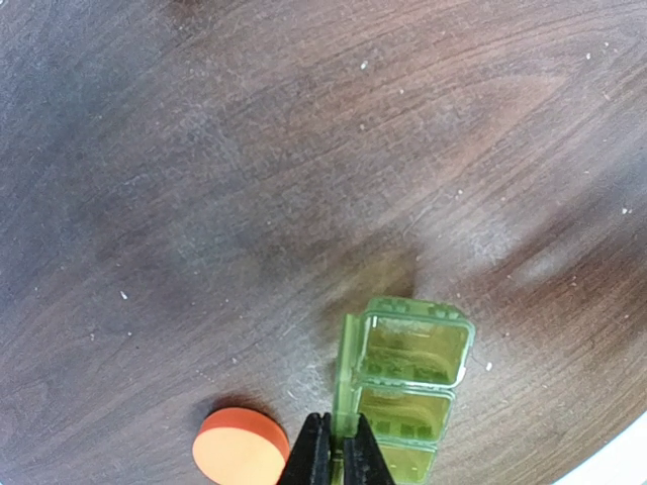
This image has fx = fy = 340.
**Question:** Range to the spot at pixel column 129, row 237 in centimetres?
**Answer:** 14.7

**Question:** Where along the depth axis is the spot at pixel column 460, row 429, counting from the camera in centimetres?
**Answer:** 17.1

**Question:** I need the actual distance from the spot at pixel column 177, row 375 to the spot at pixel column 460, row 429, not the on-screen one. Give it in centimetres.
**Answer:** 16.2

